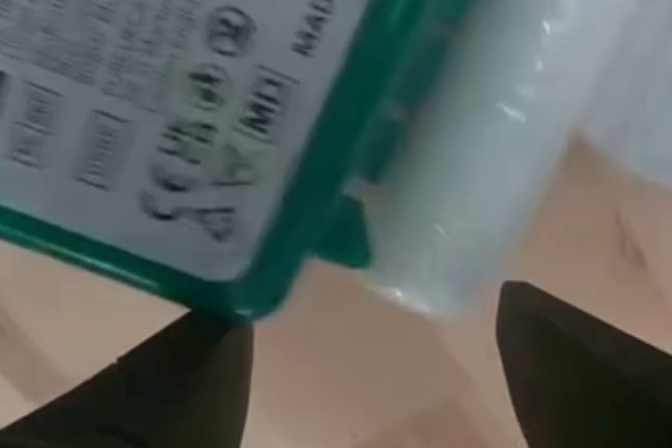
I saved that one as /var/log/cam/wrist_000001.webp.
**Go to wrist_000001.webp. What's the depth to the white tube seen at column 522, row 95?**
9.4 centimetres

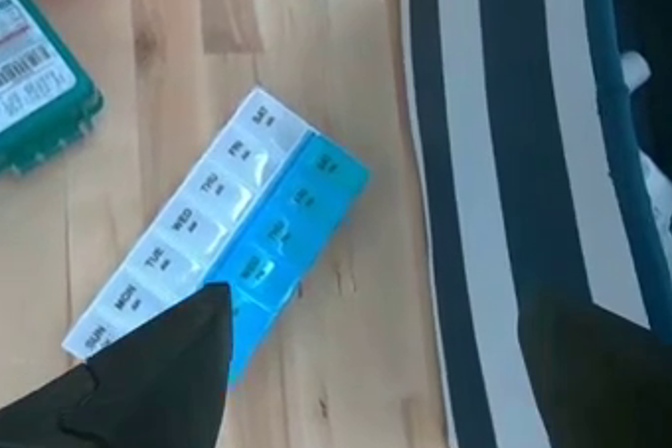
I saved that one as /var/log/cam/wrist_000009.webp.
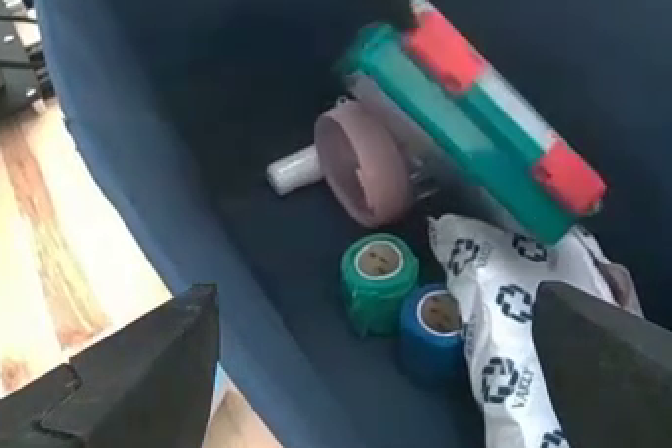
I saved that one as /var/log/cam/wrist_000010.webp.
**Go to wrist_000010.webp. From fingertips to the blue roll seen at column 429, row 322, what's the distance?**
27.9 centimetres

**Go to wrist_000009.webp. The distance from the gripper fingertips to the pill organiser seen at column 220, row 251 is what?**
27.2 centimetres

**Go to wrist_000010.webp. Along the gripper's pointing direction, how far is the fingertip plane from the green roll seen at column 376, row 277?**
26.1 centimetres

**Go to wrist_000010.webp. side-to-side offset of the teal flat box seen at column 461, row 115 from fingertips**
right 6.0 centimetres

